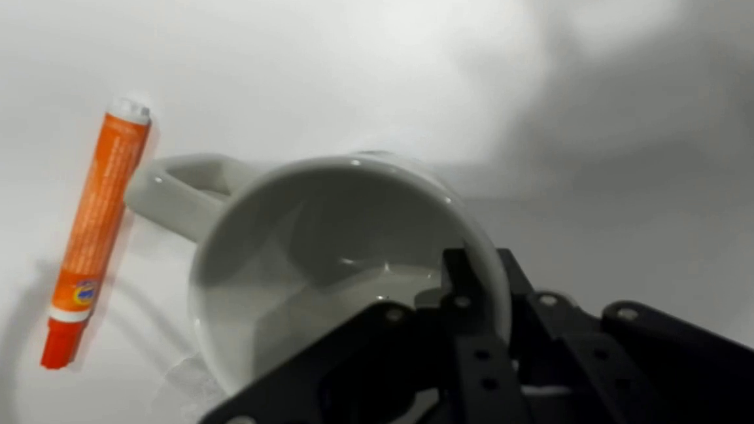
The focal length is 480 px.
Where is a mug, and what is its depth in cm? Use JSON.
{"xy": [351, 220], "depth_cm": 21.5}
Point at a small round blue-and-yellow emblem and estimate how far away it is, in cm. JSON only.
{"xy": [85, 292], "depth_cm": 22.1}
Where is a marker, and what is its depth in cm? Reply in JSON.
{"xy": [97, 234], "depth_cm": 21.5}
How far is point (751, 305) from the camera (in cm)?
24.5
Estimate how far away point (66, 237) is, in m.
0.227
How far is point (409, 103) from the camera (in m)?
0.217
